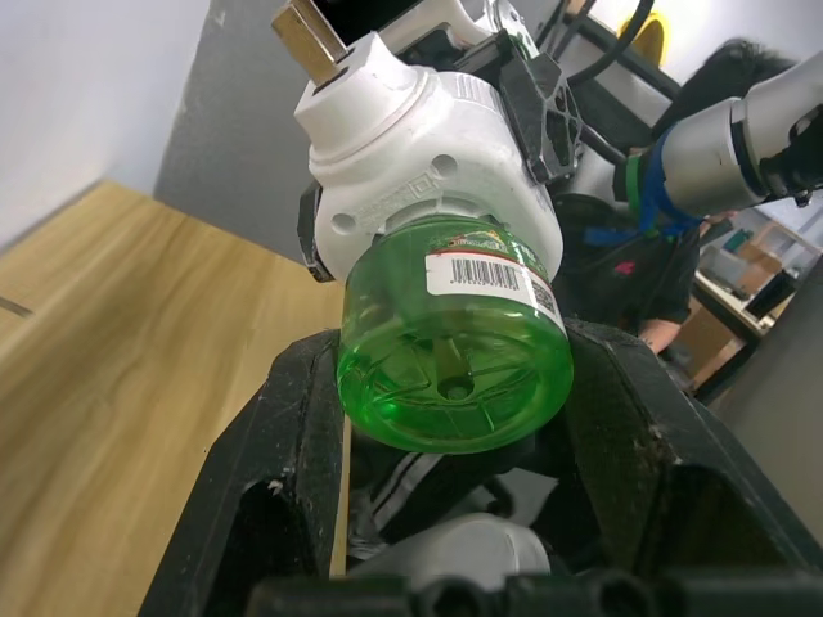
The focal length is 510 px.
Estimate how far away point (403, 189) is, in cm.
11.3
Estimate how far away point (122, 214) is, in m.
0.504
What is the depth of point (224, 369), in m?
0.427
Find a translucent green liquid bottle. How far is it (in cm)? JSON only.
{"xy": [455, 365], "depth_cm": 9.1}
